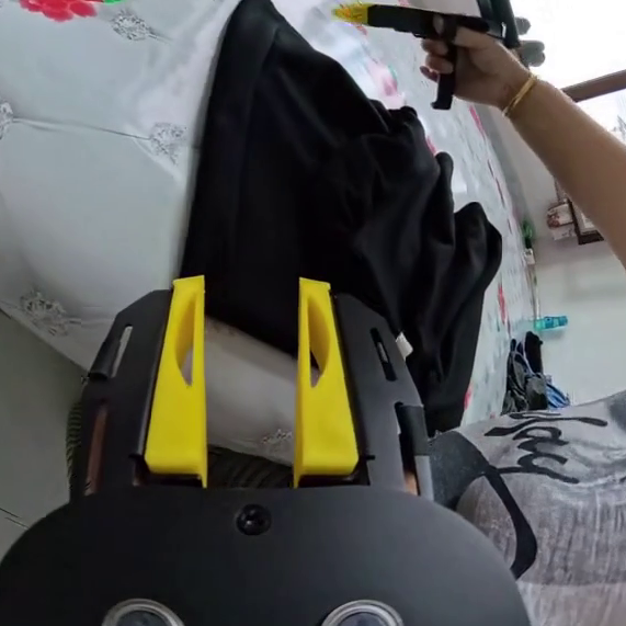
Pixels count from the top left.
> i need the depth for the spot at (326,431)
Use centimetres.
approx. 7.3 cm
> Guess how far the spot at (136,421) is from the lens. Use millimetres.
approx. 64 mm
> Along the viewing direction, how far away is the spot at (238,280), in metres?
approx. 0.170 m
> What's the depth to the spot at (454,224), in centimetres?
approx. 37.0 cm
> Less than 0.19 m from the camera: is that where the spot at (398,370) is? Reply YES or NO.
YES
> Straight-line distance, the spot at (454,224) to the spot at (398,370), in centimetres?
approx. 34.5 cm
